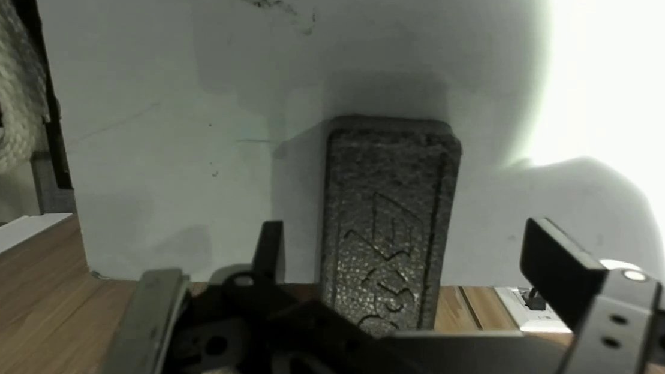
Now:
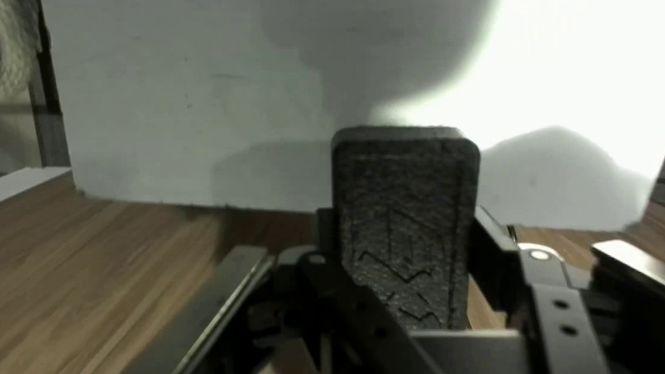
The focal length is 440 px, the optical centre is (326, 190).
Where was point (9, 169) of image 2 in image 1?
[6, 219]
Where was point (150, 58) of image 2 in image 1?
[169, 125]
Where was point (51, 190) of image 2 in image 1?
[50, 240]
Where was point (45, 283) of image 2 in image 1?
[48, 344]
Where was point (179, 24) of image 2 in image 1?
[200, 88]
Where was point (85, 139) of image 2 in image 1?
[97, 213]
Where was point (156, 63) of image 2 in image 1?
[175, 130]
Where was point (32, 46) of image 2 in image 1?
[38, 113]
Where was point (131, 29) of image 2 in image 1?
[147, 95]
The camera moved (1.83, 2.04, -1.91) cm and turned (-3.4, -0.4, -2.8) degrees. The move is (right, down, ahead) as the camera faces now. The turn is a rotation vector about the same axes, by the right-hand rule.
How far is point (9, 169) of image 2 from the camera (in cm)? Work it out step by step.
Match in image 1: (6, 219)
Lens distortion: small
Without the rotation = (6, 219) rotated by (3.4, 0.4, 2.8) degrees = (11, 177)
Shift in y = 177 - 169 = 8 px, too small to triangulate
Depth ≈ 112.4 cm
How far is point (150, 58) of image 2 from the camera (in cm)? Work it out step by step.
Match in image 1: (169, 125)
Lens distortion: small
Without the rotation = (169, 125) rotated by (3.4, 0.4, 2.8) degrees = (175, 91)
Shift in y = 91 - 58 = 33 px
Pixels from centre = 91 - 190 = -99 px
Depth = (focal length * move down - pixels from centre * move ahead) / shift = (440 * 2.04 - (-99) * (-1.91)) / 33 = (897.6 - 189.09) / 33 = 708.51 / 33 = 21.5 cm
